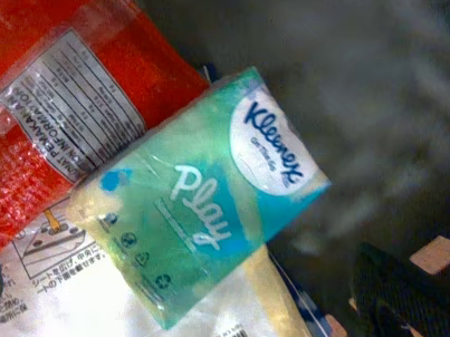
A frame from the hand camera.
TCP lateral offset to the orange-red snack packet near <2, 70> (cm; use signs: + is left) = 5
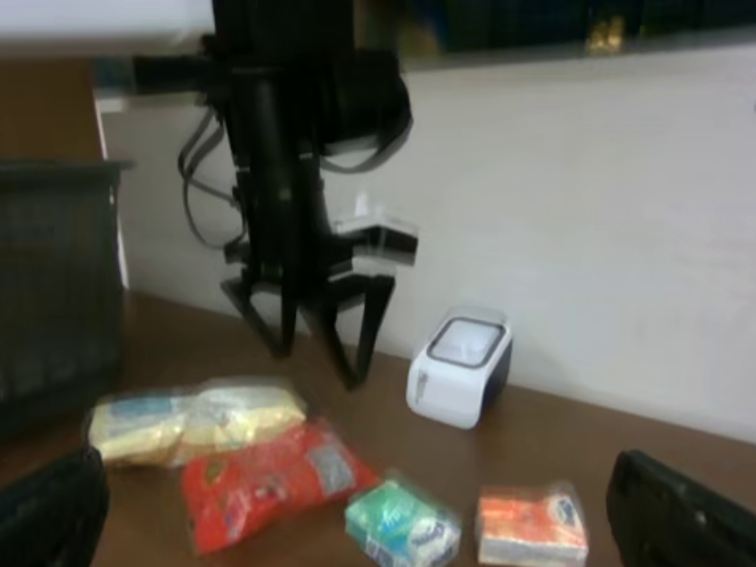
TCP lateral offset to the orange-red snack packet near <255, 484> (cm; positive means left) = 8
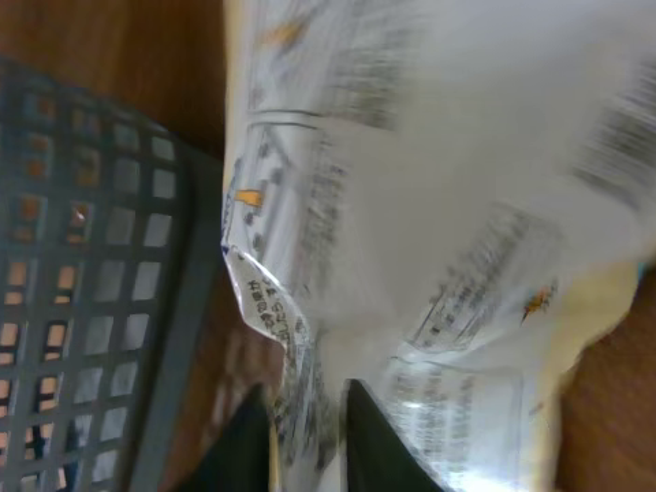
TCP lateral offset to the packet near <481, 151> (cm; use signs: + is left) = -5
